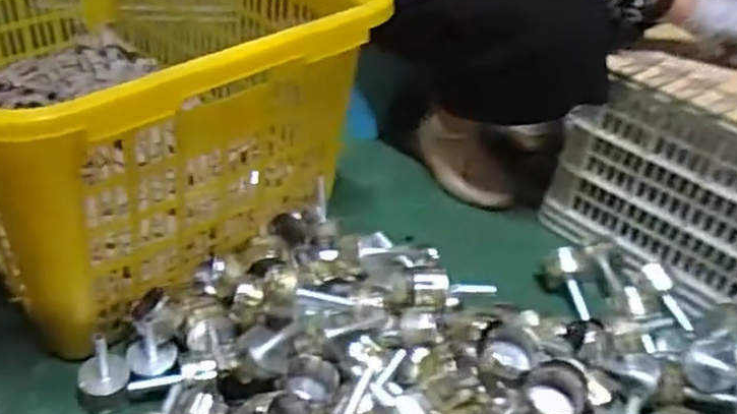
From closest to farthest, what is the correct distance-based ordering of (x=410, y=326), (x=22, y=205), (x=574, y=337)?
(x=22, y=205) < (x=410, y=326) < (x=574, y=337)

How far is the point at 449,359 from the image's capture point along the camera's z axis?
0.80 meters

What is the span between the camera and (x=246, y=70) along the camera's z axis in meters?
0.83

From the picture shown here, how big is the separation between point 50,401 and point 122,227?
0.786 feet

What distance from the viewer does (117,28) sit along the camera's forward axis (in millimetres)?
1417

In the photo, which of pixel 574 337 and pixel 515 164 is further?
pixel 515 164

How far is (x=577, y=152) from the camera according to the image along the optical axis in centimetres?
118.3

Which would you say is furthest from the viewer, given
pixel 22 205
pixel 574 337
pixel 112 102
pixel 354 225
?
pixel 354 225

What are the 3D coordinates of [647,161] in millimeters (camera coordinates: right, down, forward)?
(394, -66, 1123)

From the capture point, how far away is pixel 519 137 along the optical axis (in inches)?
53.11

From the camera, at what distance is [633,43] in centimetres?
114.1

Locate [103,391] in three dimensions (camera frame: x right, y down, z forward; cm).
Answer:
(-32.3, 22.5, 86.0)

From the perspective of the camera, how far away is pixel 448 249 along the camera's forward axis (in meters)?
1.26

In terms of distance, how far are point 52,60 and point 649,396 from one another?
3.868 feet

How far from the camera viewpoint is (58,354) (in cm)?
90.6

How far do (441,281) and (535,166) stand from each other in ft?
1.53

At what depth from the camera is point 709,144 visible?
1052 mm

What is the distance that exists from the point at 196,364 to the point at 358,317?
0.20 metres

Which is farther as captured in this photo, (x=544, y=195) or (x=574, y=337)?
(x=544, y=195)

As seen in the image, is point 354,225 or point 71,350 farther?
point 354,225

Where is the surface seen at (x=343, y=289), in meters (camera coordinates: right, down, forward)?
(-0.034, 0.103, 0.922)

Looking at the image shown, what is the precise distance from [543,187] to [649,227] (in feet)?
0.67

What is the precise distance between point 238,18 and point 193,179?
295 millimetres
